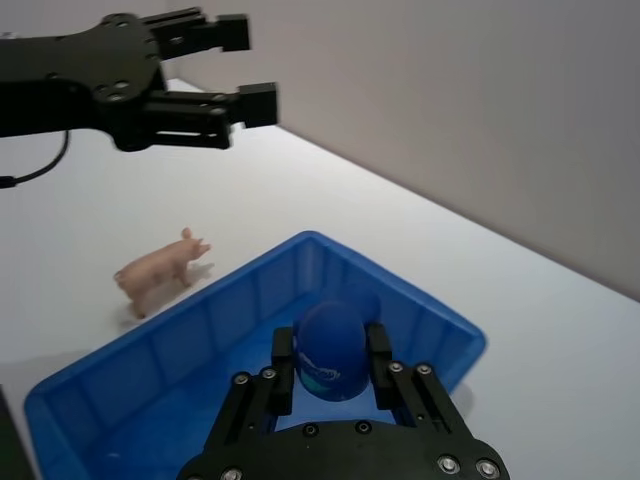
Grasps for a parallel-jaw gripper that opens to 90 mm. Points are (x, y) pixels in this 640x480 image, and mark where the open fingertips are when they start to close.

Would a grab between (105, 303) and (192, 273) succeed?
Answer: No

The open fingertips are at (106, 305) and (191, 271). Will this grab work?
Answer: No

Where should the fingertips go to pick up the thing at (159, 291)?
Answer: [[109, 285], [193, 289]]

